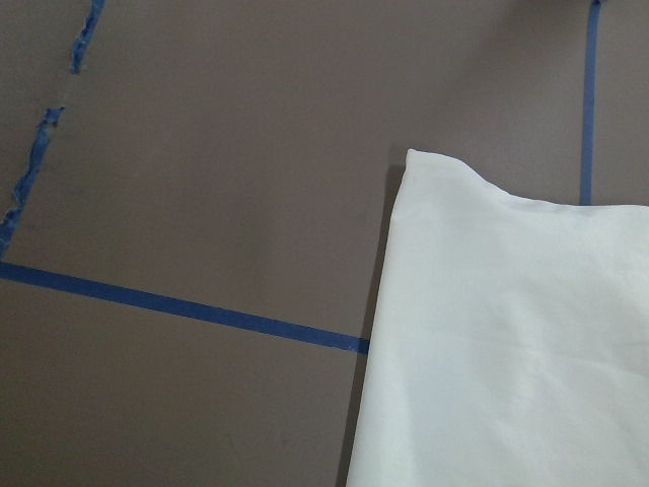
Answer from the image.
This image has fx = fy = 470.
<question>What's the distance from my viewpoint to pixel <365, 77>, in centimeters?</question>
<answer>36.8 cm</answer>
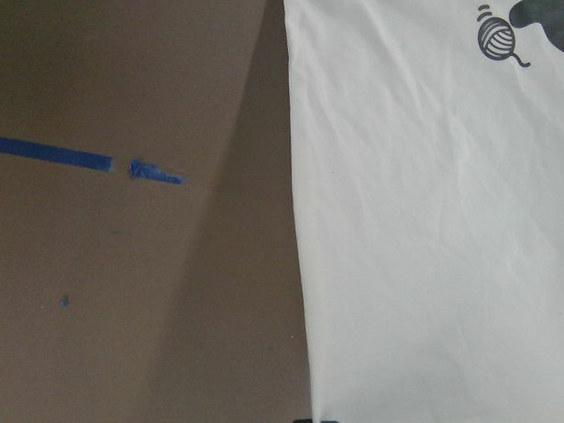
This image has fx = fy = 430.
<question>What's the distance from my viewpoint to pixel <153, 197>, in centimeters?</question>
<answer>29.0 cm</answer>
